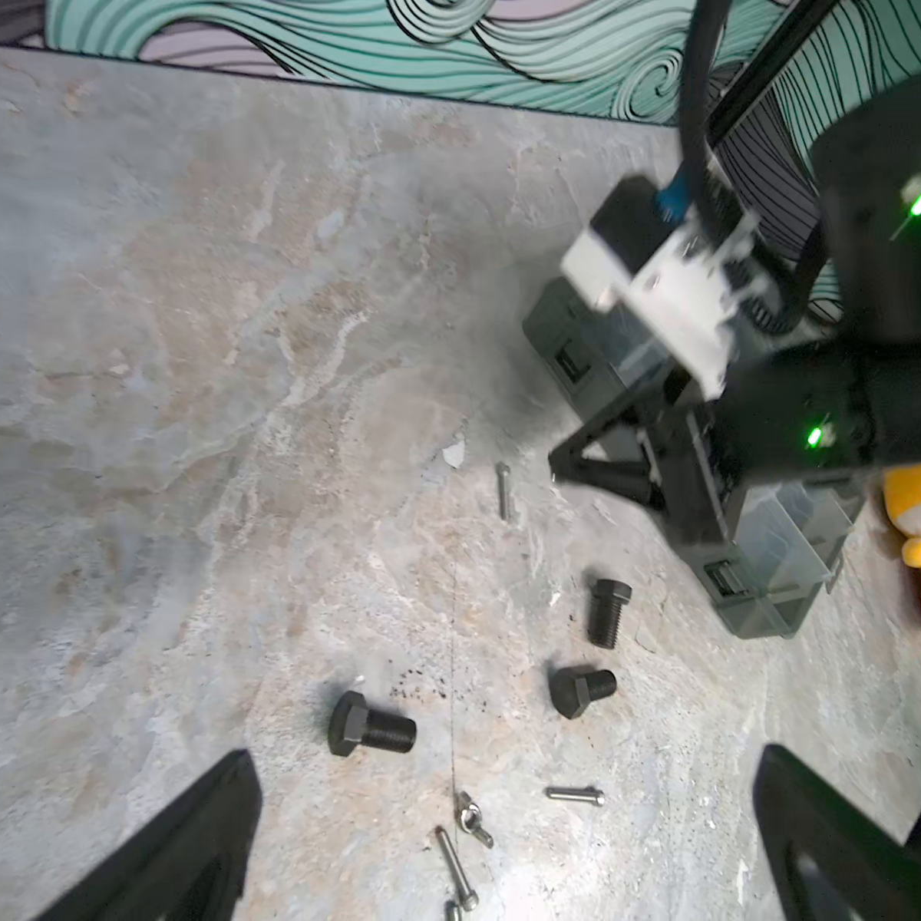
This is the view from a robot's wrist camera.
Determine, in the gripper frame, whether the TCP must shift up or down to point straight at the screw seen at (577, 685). Move the gripper down.
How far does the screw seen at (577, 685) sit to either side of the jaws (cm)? Looks like 3.9 cm to the right.
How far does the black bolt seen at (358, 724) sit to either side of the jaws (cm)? Looks like 7.2 cm to the left.
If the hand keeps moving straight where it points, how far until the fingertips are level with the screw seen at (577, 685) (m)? Around 0.152 m to go.
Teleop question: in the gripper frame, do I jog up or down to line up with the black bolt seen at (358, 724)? It's down.
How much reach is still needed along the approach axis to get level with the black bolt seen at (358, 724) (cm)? About 10.5 cm, forward only.
